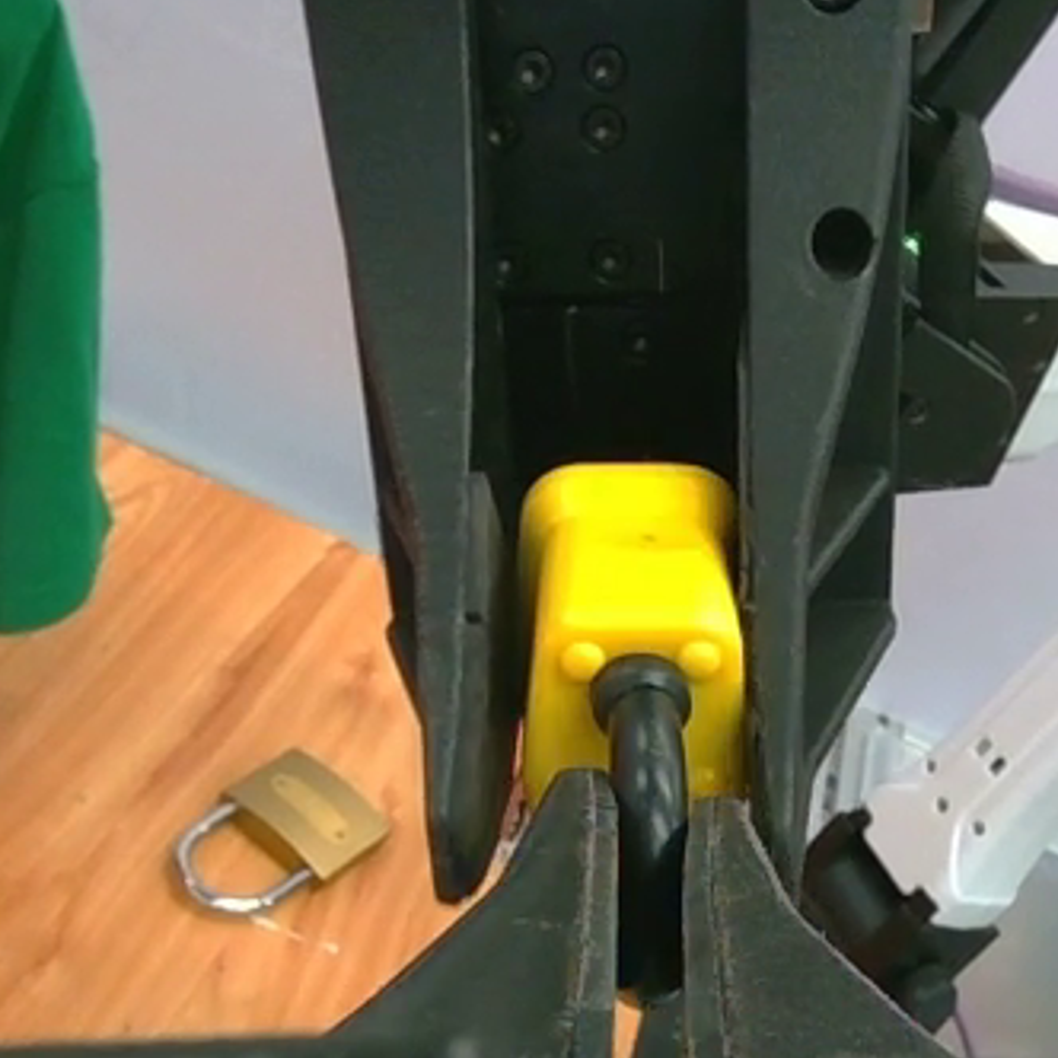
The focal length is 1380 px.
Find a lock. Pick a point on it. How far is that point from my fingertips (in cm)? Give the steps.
Where the fingertips would meet: at (655, 817), depth ≈ 14.9 cm
Lock: at (313, 820), depth ≈ 65.3 cm
Forward = object depth − fingertip depth = 65.3 − 14.9 = 50.4 cm
Right of the fingertips ≈ -16.4 cm
Down from the fingertips ≈ 6.4 cm
Total distance = √(forward² + right² + down²) = √(50.4² + (-16.4)² + 6.4²) = 53.4 cm
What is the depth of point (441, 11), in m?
0.171
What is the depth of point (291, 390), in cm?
87.4
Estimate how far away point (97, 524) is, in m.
0.567
